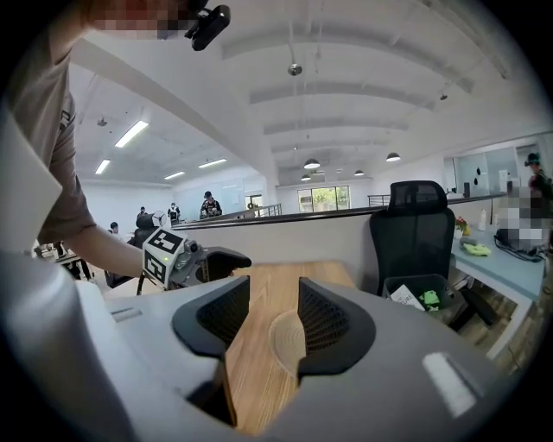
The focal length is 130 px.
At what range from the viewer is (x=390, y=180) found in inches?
197.48

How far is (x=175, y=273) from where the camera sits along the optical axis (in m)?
0.19

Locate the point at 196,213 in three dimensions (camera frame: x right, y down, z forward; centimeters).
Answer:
(-405.2, -16.4, 612.2)

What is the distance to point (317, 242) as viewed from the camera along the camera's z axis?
0.71 meters

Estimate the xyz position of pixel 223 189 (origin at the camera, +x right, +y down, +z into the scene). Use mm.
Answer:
(-2483, -1305, 5913)

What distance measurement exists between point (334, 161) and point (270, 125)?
13.405 ft

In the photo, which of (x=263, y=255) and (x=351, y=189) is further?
(x=351, y=189)

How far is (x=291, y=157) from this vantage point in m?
6.33

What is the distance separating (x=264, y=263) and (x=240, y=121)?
2.93 meters

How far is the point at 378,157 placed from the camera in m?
5.37

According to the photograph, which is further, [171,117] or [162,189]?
[162,189]

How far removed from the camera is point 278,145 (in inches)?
204.66

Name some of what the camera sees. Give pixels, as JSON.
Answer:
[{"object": "box", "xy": [419, 298]}]

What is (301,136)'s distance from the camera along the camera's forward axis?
4577 millimetres

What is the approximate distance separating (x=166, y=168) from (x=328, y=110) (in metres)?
7.79

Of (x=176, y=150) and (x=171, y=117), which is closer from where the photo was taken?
(x=171, y=117)

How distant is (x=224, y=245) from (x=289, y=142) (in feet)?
17.66

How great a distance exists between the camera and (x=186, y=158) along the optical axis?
17.152 ft
